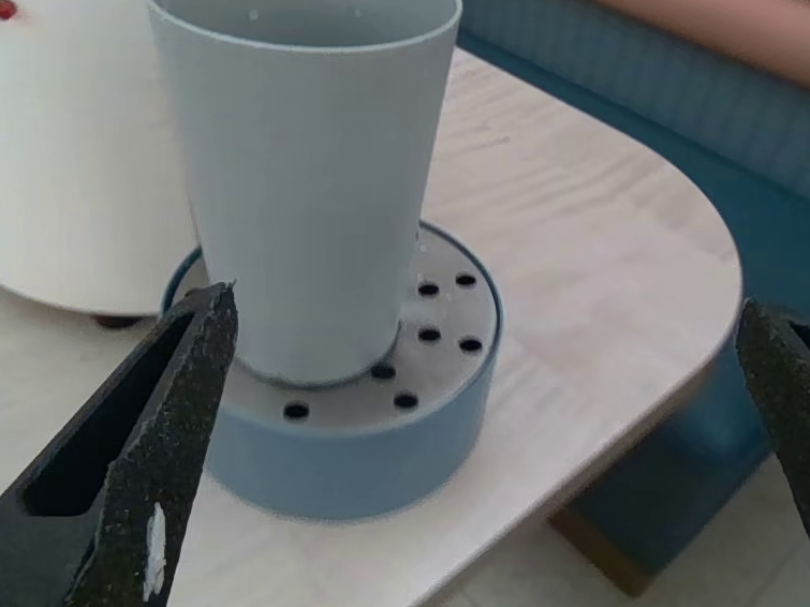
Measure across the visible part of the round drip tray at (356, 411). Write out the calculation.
Real size ~ 11.2 cm
Edges: (241, 498), (501, 303)
Size in the image = sqrt((501 - 241)**2 + (498 - 303)**2) = 325 px
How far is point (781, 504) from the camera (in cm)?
110.8
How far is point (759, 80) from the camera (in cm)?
96.5
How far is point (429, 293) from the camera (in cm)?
26.2
